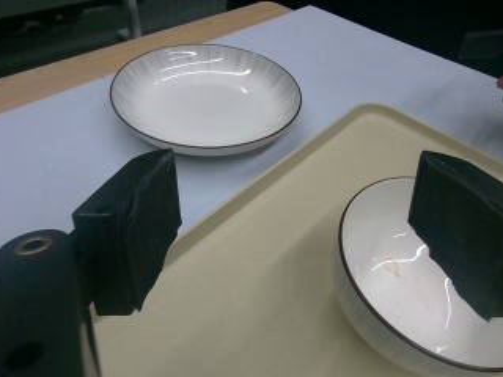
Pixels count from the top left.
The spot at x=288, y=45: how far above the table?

0.0 in

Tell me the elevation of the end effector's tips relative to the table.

5.4 in

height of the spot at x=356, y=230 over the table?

1.8 in

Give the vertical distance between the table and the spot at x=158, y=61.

1.0 in

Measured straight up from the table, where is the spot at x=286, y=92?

0.8 in

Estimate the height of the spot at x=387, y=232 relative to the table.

1.5 in

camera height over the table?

8.4 in

